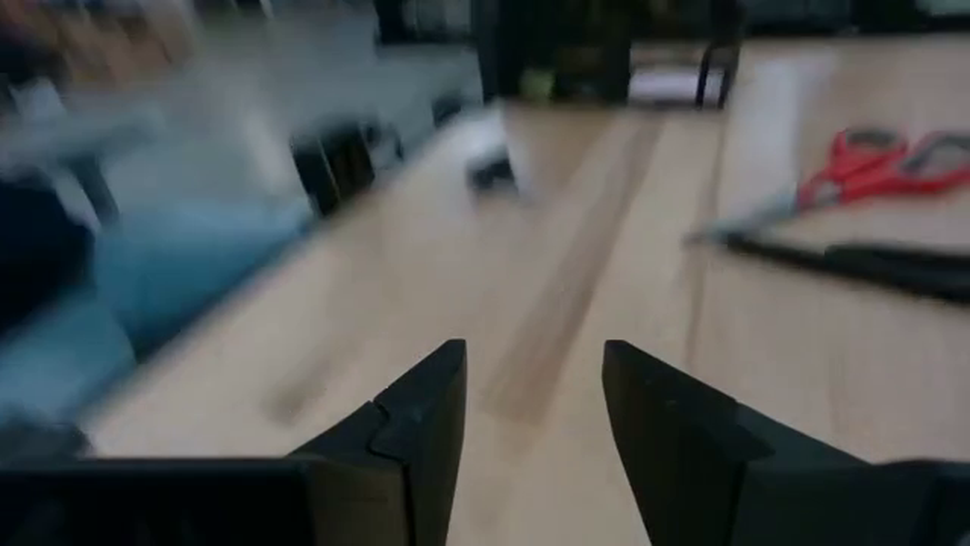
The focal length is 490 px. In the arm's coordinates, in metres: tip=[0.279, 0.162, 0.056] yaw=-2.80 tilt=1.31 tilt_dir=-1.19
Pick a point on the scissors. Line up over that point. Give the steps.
Scissors: at (873, 169)
Spot straight below the gripper: (553, 527)
Gap right in the image: about 0.210 m
Gap up in the image: about 0.191 m
Image right, in the arm's axes = (cos(yaw), sin(yaw)) = (cos(-2.80), sin(-2.80)) = (-0.942, -0.335)
Image up, in the arm's axes = (-sin(yaw), cos(yaw)) = (0.335, -0.942)
Move = gap right * image right + gap up * image up = 0.210 * (-0.942, -0.335) + 0.191 * (0.335, -0.942) = (-0.134, -0.250) m
Goal = tip + move = (0.279, 0.162) + (-0.134, -0.250) = (0.145, -0.088) m
Length of the move = sqrt((-0.134)^2 + (-0.250)^2) = 0.284 m
Lined up before the move (within 0.02 m)? 0.284 >= 0.02, so no
